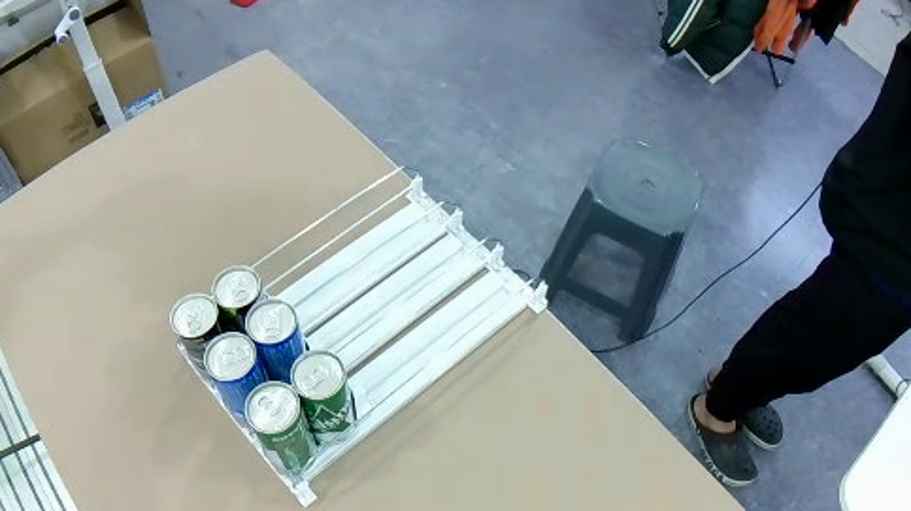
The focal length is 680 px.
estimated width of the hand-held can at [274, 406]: 4.4 cm
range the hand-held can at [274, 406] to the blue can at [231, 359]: 6.7 cm
